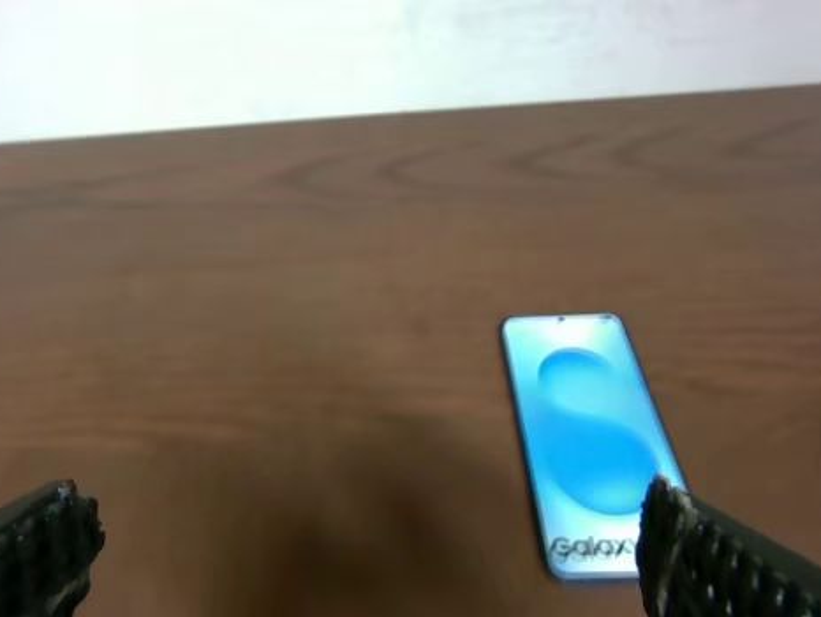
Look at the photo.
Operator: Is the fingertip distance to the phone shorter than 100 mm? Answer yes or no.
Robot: no
